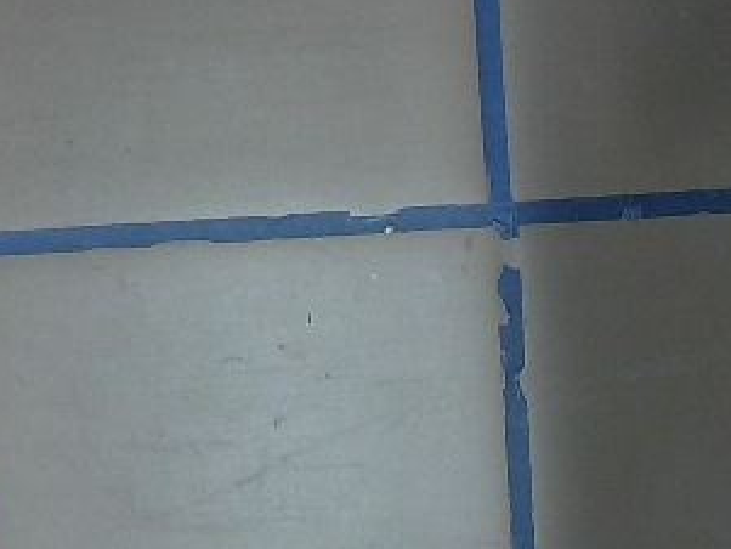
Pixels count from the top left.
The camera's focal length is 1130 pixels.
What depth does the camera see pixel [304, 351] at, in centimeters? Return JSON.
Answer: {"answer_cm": 47.8}
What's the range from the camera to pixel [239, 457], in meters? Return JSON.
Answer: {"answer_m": 0.492}
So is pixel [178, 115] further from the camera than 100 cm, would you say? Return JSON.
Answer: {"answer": false}
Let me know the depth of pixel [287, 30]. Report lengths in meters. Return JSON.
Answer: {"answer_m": 0.452}
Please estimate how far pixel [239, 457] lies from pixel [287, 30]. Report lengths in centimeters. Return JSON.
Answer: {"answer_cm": 18.1}
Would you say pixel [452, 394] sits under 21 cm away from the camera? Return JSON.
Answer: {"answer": false}
